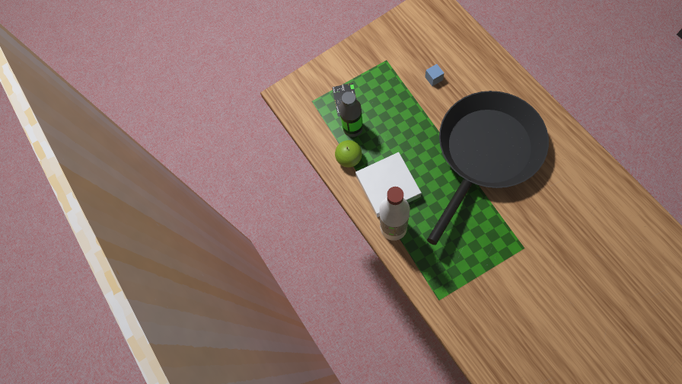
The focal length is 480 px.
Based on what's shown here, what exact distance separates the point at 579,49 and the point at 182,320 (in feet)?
7.202

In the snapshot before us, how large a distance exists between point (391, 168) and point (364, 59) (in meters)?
0.323

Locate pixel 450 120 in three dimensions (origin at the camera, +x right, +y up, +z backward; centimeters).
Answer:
(25.8, 16.7, -112.4)

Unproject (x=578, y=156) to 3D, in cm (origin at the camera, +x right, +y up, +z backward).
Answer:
(54.2, 8.1, -109.2)

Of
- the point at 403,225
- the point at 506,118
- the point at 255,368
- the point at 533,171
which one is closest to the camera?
the point at 255,368

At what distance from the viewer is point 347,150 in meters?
1.085

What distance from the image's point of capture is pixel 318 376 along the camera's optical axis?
1426 millimetres

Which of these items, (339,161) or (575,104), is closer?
(339,161)

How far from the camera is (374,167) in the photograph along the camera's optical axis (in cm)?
109.6

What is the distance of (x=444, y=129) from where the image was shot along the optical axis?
3.642 ft

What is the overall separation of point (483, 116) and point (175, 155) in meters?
1.540

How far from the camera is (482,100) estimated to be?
1.130m

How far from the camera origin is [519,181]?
104.0 centimetres

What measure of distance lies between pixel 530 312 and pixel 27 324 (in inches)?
79.47

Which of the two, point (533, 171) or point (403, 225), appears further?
point (533, 171)

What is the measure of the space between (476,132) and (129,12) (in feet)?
7.046

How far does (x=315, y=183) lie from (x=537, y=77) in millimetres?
1117

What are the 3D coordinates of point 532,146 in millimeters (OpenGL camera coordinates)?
(440, 104, -1101)

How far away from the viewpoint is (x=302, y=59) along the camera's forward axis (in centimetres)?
232.2

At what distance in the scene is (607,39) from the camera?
2.207 metres

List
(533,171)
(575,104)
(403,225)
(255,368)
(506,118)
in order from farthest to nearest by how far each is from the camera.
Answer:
(575,104), (506,118), (533,171), (403,225), (255,368)

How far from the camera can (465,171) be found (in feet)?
3.607

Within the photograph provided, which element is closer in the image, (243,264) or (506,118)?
(506,118)
